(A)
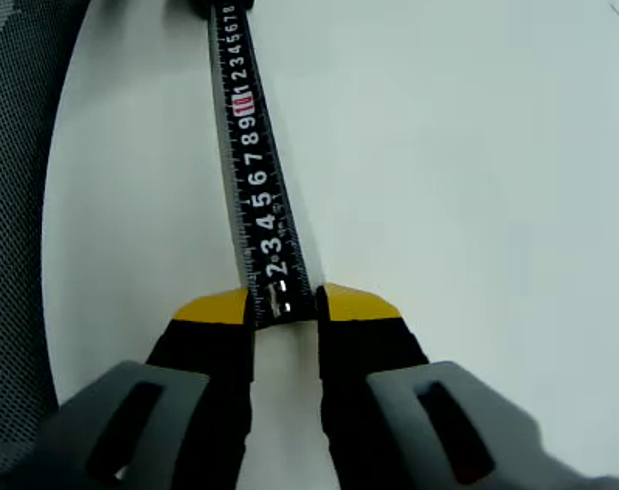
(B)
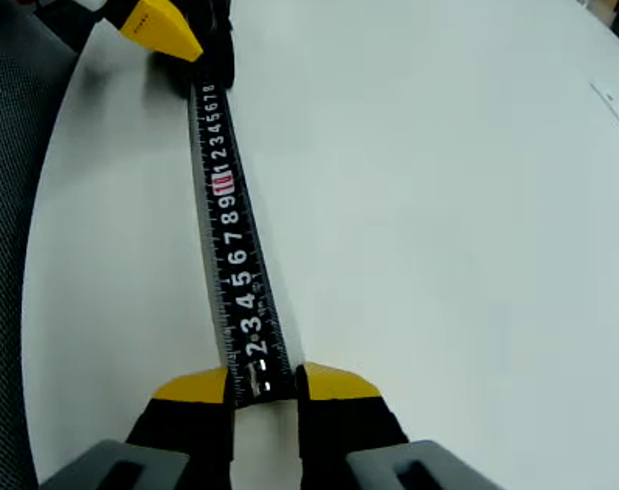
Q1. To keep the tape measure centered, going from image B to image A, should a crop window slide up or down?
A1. up

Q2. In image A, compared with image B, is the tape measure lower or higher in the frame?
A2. higher

